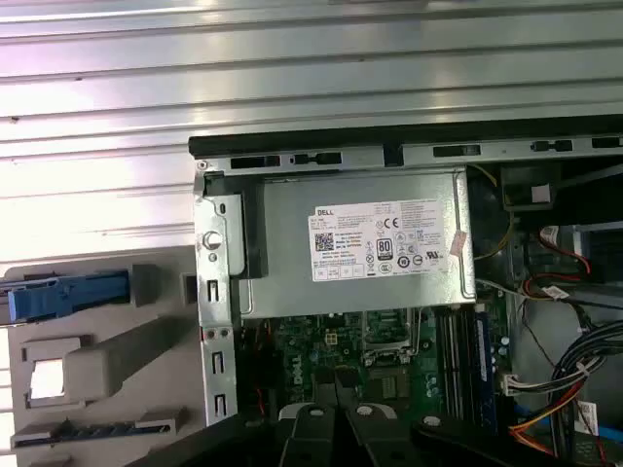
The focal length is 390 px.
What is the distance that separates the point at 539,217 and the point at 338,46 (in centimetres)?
25.1

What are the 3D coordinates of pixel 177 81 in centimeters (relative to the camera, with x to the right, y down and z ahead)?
(-13.2, -15.7, 38.5)

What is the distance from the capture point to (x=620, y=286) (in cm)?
27.9

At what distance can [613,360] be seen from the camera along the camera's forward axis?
0.380 meters

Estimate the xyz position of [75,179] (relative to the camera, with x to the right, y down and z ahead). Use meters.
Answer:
(-0.231, -0.058, 0.378)

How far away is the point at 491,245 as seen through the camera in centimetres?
37.1

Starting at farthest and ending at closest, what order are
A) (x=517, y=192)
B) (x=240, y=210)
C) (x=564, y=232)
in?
1. (x=564, y=232)
2. (x=517, y=192)
3. (x=240, y=210)

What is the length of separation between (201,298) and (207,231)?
0.036 meters

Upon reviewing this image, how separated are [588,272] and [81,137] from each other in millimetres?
468

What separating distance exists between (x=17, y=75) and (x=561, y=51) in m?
0.554

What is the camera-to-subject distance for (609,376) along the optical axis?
14.93 inches

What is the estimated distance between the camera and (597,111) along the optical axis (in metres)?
0.392

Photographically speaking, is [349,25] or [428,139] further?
[349,25]

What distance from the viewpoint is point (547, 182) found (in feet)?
0.748

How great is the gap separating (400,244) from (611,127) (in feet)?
0.449

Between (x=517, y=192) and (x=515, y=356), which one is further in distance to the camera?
(x=515, y=356)

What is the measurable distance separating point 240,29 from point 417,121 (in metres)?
0.201

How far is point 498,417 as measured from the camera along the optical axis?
34.4 cm

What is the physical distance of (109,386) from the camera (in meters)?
0.228

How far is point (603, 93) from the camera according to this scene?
0.395m

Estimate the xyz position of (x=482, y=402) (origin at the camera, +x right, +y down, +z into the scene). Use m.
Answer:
(0.156, 0.148, 0.345)

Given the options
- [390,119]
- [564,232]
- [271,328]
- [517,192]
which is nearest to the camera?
[517,192]
